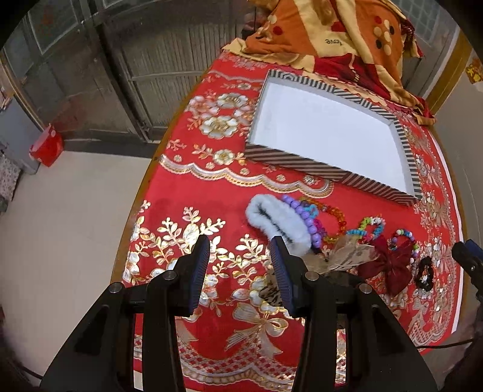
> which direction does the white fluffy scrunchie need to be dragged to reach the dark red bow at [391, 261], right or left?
right
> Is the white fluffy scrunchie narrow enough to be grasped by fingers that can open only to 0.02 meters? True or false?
false
